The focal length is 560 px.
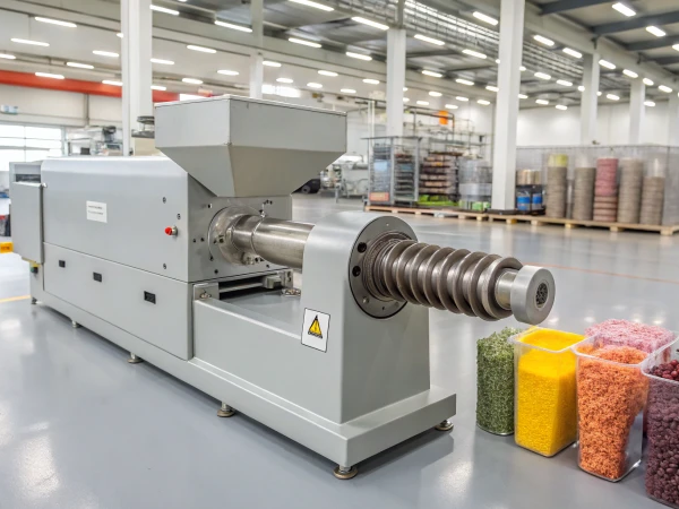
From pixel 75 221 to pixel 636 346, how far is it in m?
2.83

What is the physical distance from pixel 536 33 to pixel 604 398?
1300cm

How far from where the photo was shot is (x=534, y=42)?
566 inches

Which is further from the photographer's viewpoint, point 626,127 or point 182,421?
point 626,127

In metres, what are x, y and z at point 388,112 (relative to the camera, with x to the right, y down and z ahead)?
(1.11, -3.20, 12.69)

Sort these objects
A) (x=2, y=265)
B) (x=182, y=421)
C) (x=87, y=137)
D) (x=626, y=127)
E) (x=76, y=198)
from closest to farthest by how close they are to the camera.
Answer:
(x=182, y=421) < (x=76, y=198) < (x=2, y=265) < (x=87, y=137) < (x=626, y=127)

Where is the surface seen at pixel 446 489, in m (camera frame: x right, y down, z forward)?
(0.31, 0.69, 1.65)

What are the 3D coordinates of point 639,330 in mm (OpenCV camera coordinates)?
(1069, 272, 1989)

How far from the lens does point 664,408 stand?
154 cm

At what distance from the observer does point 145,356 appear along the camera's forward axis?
2593 millimetres

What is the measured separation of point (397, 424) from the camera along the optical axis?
182 cm

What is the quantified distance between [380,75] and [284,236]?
54.8 feet

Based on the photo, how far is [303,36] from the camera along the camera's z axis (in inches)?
608

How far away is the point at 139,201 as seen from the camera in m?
2.55

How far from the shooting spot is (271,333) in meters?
1.94

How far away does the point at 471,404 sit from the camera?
2277mm

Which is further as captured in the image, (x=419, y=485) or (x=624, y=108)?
(x=624, y=108)

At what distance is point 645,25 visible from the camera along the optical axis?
12949 mm

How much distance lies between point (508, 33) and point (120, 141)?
7389 millimetres

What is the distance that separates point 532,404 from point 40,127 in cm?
2086

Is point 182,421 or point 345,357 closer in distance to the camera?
point 345,357

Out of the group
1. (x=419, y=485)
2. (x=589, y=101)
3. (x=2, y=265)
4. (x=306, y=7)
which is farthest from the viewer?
(x=589, y=101)

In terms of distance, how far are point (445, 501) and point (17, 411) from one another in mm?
1627
